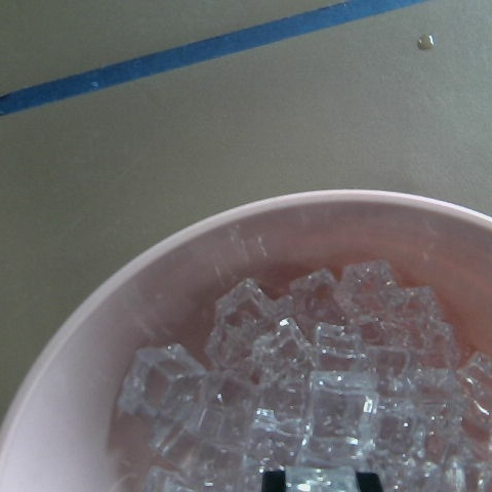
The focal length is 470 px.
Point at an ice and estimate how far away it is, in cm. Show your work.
Pixel: (301, 476)
Opposite edges: (286, 479), (356, 479)
Size in the image = 356 − 286 = 70 px
True size ≈ 2.0 cm
Depth = focal length × true size ÷ size in the image = 470 × 2.0 ÷ 70 = 13.4 cm
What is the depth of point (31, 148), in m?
0.231
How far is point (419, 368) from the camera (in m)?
0.188
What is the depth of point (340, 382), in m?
0.181
